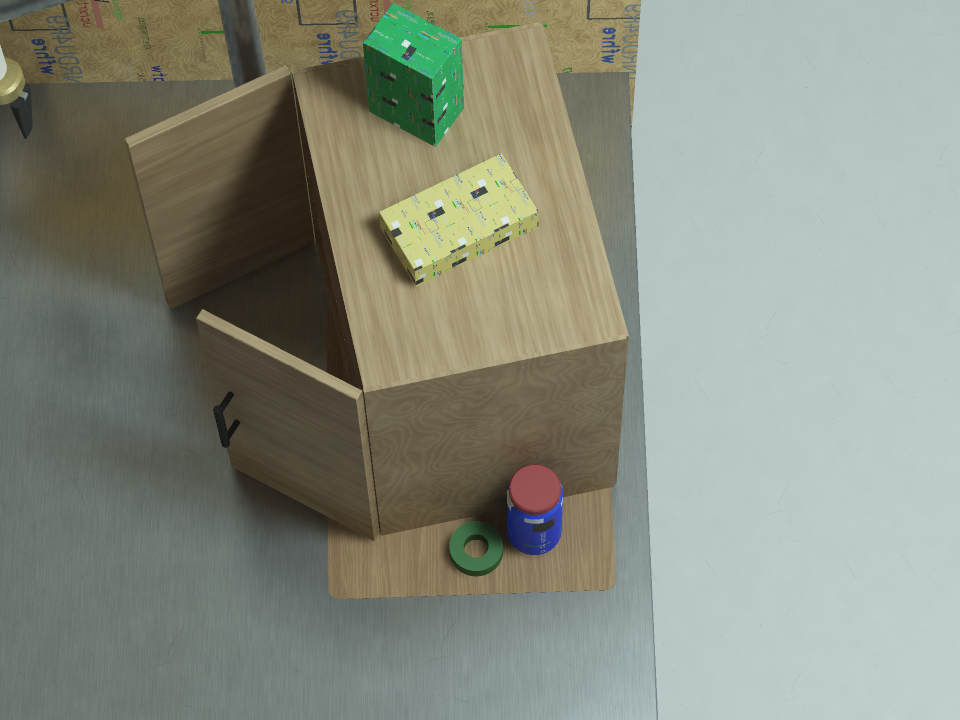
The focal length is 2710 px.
From the look of it, the jar at (x=534, y=509) is 3.3 m from the camera.
The box at (x=414, y=74) sits 3.1 m from the camera.
Taking depth into account, the jar at (x=534, y=509) and point (x=395, y=166) are 0.5 m apart.
Of point (x=916, y=647) and point (x=395, y=166), the one sitting further away is point (x=916, y=647).
Point (x=199, y=163) is at a depth of 3.3 m.
From the box at (x=414, y=74) to point (x=724, y=286) it is 1.6 m.
In this image, the depth of point (x=724, y=286) is roughly 4.6 m.
